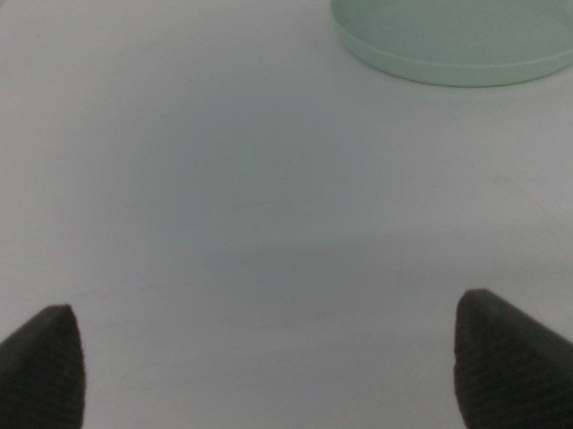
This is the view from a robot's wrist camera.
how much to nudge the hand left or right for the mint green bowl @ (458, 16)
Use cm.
14.7 cm to the right
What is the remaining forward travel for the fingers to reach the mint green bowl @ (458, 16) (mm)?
~365 mm
